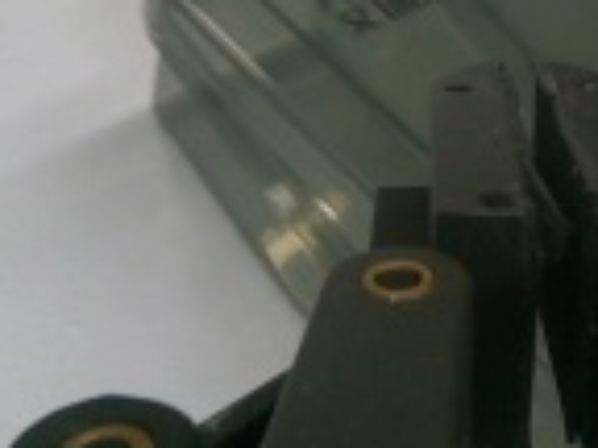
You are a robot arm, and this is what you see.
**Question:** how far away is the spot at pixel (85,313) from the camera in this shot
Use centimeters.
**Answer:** 18.6 centimeters.

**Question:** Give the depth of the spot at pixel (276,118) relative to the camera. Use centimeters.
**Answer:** 17.1 centimeters.

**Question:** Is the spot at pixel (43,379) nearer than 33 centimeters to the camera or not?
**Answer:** Yes.

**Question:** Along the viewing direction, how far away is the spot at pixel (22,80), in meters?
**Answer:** 0.203 meters.

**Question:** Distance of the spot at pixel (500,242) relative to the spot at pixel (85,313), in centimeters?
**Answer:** 12.4 centimeters.

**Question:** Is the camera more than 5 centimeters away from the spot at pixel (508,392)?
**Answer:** Yes.

